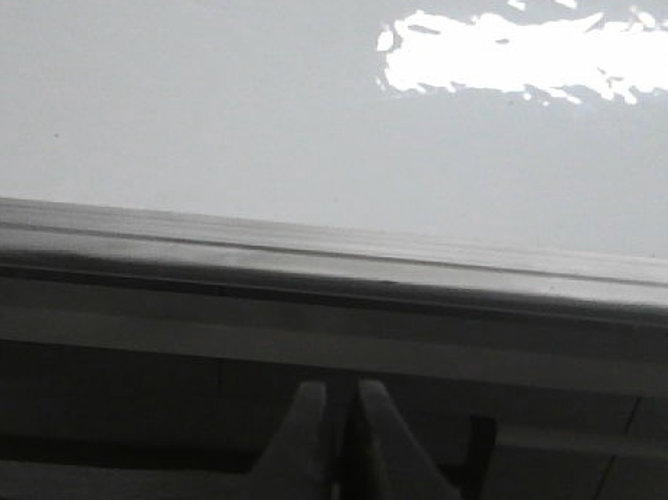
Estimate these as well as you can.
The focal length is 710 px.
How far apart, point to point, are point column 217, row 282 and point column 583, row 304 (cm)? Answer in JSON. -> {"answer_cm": 12.2}
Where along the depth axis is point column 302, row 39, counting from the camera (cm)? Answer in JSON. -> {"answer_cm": 25.9}
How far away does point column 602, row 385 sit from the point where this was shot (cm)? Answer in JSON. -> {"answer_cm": 27.2}
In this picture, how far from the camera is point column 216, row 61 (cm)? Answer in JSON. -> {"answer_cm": 25.6}
